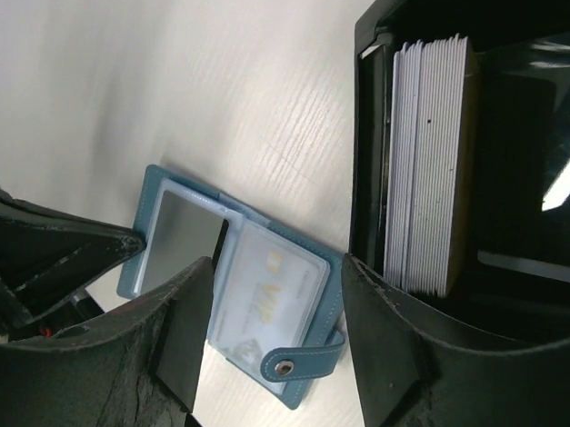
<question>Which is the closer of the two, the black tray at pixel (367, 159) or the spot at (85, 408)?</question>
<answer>The spot at (85, 408)</answer>
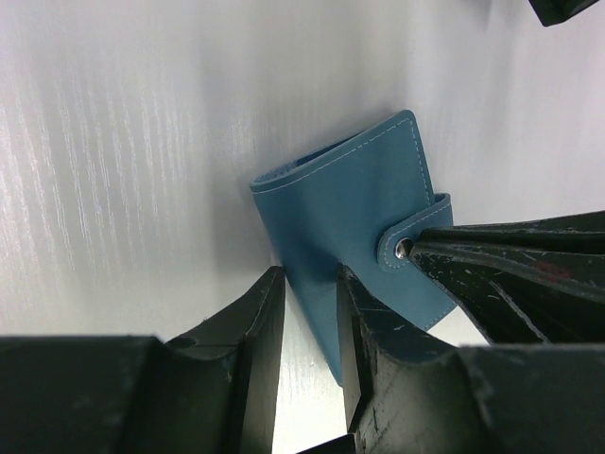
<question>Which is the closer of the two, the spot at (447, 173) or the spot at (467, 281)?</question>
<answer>The spot at (467, 281)</answer>
